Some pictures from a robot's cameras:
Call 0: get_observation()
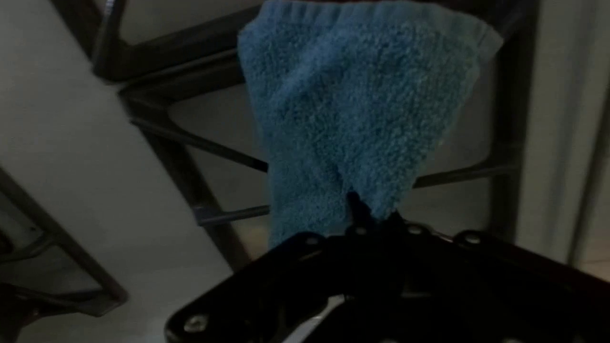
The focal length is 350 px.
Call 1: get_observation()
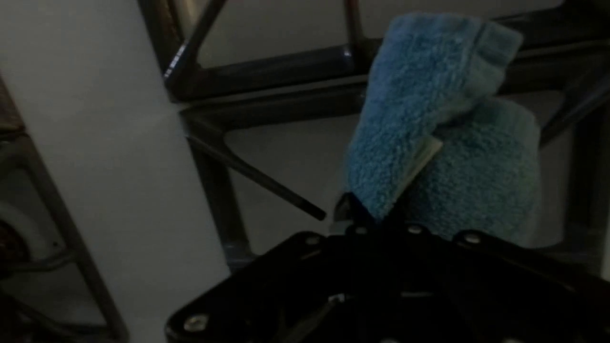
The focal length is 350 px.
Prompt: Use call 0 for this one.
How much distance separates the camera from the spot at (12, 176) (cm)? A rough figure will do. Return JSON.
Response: {"answer_cm": 30}

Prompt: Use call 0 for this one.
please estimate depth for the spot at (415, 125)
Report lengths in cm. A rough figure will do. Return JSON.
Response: {"answer_cm": 13}

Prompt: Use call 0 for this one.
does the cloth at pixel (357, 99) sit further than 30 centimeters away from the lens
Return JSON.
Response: {"answer": false}

